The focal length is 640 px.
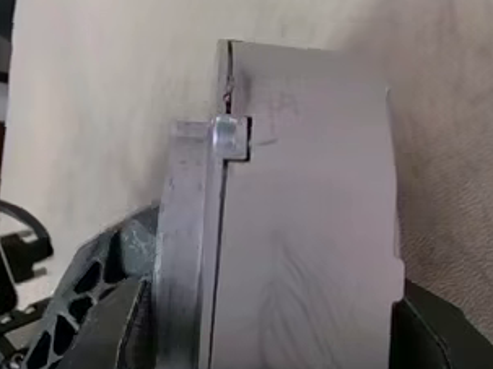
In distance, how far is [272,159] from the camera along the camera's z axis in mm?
89

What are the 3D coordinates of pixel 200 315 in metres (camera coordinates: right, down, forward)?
(-0.006, 0.017, 0.083)

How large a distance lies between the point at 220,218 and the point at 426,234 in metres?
0.061

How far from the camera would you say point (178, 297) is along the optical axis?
89 mm

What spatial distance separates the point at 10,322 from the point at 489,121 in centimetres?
15.2

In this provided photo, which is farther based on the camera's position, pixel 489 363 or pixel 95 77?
pixel 95 77

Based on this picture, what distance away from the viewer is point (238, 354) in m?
0.082

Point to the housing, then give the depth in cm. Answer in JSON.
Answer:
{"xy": [309, 288], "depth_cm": 8.4}

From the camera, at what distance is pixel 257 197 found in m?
0.086

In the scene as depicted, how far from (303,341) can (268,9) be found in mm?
141

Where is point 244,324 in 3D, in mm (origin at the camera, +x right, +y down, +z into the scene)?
(0, 18, 82)

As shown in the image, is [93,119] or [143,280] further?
[93,119]

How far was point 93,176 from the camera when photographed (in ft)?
1.170

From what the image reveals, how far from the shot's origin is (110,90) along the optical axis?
349mm

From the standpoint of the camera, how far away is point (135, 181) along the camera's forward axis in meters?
0.293

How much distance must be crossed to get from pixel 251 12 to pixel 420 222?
107 mm

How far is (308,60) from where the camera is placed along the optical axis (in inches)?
4.02

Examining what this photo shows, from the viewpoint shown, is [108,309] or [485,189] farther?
[485,189]

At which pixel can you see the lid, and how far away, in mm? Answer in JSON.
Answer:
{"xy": [183, 270], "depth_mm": 90}
